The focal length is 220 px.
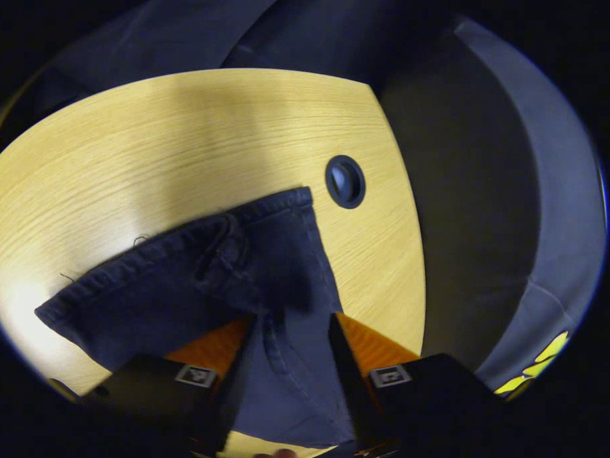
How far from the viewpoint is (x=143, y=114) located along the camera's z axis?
0.12 meters

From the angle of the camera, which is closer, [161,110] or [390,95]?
[161,110]

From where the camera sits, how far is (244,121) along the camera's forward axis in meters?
0.17

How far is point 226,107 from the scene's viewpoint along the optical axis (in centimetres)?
16.1

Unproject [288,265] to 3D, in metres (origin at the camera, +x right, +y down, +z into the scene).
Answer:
(-0.015, 0.037, 0.190)

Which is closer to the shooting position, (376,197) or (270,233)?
(270,233)

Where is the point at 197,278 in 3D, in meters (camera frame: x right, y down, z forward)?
(-0.081, 0.042, 0.142)

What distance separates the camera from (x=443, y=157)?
241 millimetres

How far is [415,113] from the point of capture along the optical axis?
23.8 cm

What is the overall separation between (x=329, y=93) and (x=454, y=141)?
0.611ft

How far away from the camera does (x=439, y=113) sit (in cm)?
20.8

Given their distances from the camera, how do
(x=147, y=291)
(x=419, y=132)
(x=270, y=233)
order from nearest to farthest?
(x=147, y=291), (x=270, y=233), (x=419, y=132)

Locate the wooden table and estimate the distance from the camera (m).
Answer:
(174,142), 0.137 m

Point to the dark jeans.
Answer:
(247, 275)

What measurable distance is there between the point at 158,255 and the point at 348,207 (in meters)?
0.20

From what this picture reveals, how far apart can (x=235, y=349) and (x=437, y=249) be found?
34.8cm

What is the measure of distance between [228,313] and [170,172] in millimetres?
136

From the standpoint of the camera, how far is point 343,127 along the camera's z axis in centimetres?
24.9

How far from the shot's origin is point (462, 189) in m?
0.24
